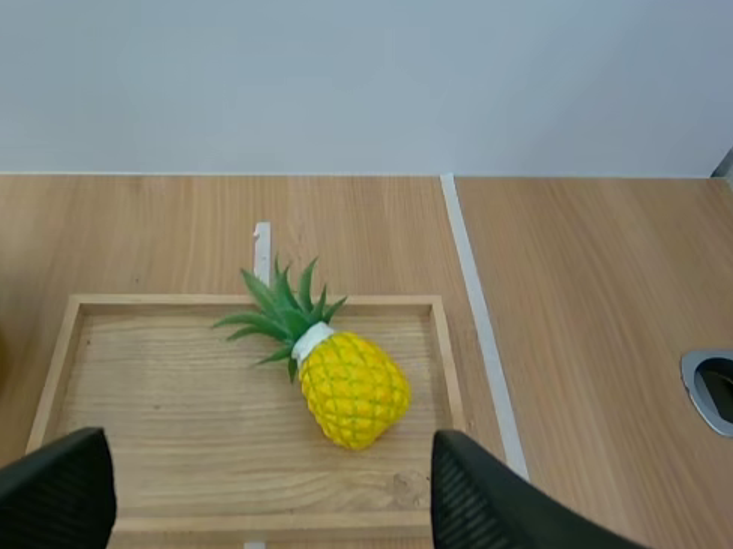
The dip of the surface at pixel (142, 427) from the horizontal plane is 0 degrees.
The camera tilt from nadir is 39 degrees.
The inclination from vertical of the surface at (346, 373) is 74 degrees.
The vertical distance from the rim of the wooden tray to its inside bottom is 1.6 centimetres.
